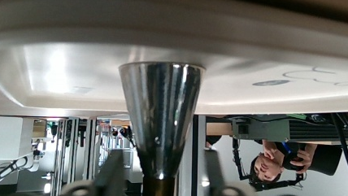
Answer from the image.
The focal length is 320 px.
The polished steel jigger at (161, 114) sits 2.4 inches from the gripper's fingertips.
